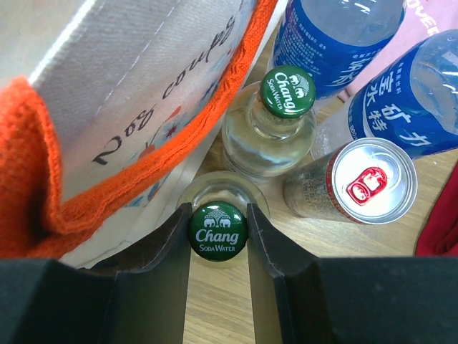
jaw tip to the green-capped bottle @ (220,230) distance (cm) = 3
